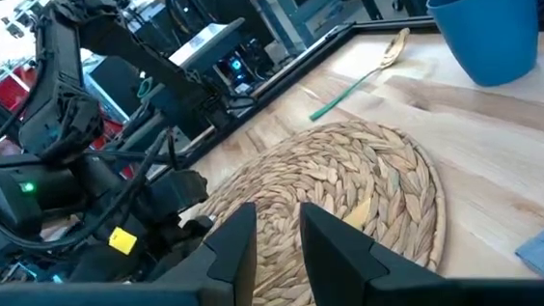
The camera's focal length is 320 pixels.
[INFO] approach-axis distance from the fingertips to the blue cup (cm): 20.0
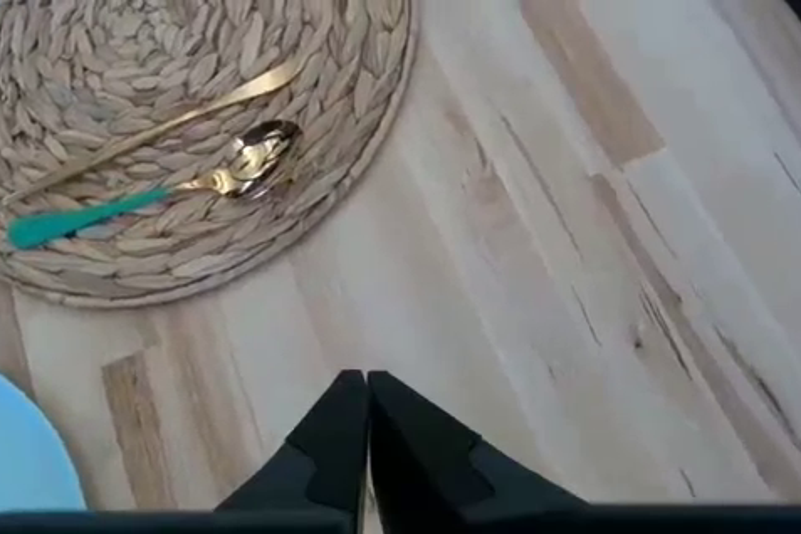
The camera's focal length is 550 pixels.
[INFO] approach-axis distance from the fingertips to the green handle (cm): 24.6
